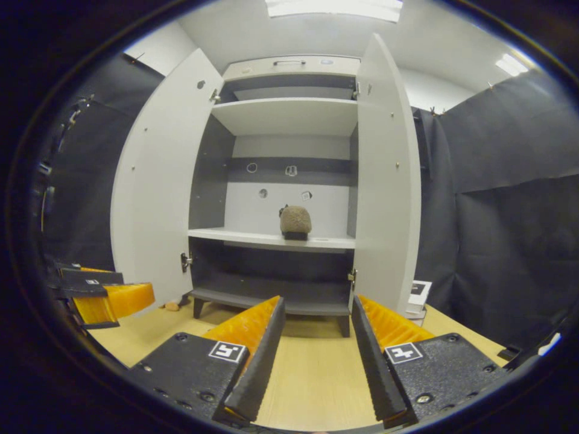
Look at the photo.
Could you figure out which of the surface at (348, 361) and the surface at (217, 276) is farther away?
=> surface at (217, 276)
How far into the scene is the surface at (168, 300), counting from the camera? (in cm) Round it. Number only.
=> 38
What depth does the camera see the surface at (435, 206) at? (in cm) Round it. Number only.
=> 88
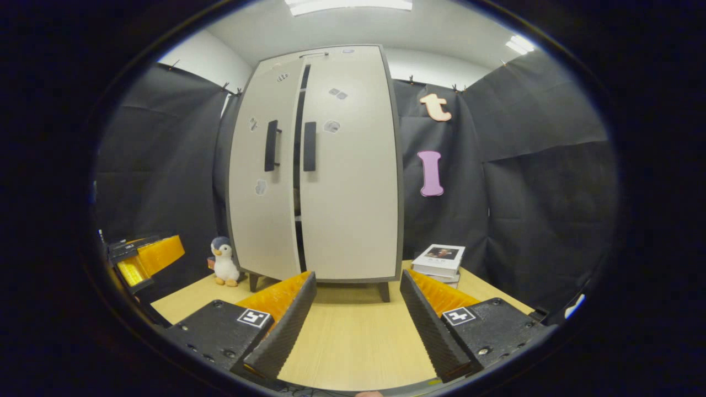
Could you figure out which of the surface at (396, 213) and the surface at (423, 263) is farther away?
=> surface at (423, 263)
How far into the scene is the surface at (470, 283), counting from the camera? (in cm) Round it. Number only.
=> 50
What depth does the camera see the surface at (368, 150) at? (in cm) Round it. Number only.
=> 44
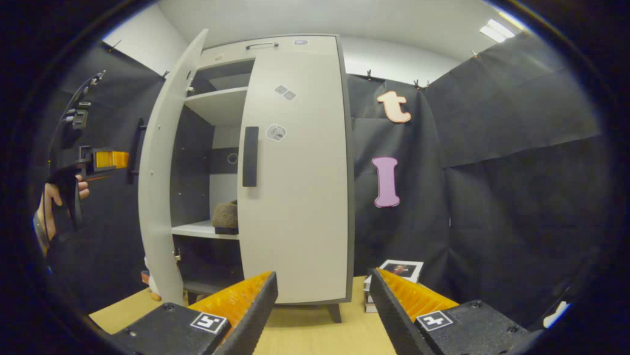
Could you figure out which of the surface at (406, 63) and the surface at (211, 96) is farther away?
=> surface at (406, 63)
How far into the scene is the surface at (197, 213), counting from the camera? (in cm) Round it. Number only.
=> 60
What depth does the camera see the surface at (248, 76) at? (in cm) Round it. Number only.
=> 62
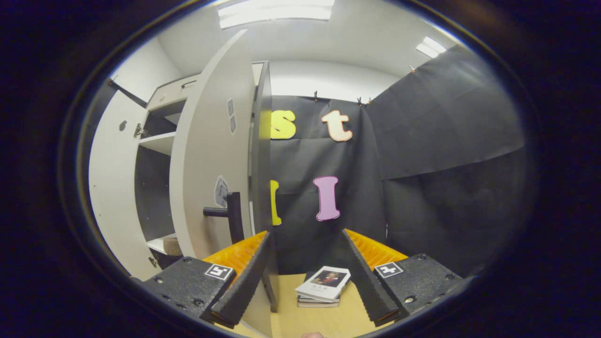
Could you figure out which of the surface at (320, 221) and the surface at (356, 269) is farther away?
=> surface at (320, 221)
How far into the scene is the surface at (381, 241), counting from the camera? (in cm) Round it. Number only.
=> 84
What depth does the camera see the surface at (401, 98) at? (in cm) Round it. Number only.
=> 67
